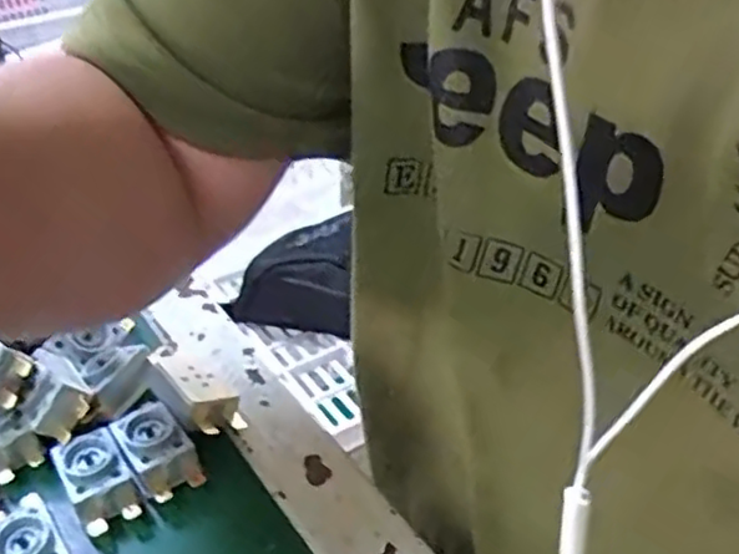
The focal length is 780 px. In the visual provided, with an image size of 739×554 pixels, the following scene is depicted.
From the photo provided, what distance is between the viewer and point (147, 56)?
0.274 m

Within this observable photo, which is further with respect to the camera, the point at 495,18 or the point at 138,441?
the point at 138,441

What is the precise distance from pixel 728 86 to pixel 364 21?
113mm

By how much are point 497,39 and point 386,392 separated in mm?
171

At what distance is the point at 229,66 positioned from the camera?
268mm

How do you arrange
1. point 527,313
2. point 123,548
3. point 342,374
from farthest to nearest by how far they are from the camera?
point 342,374
point 123,548
point 527,313

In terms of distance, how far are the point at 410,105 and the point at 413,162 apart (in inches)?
0.79

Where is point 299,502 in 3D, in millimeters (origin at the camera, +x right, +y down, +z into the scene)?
(-30, 96, 323)

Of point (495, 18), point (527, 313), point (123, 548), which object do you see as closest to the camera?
point (495, 18)

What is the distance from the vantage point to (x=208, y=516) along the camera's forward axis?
319 mm

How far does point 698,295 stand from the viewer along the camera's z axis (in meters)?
0.222

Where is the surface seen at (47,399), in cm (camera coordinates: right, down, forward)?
(-14.2, 5.4, 33.1)

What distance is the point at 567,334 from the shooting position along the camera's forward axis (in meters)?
0.265

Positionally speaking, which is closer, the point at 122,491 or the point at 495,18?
the point at 495,18

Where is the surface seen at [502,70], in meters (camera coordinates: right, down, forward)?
(0.038, -0.060, 0.242)

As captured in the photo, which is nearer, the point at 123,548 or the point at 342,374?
the point at 123,548

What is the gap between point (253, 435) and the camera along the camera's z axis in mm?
350

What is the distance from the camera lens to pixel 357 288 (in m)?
0.336

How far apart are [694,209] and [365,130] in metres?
0.114

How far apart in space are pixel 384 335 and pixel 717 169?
0.166 m

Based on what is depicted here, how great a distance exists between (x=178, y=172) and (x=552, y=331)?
145mm

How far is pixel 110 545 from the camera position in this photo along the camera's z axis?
30.9 centimetres

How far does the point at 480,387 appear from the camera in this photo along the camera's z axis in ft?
0.935
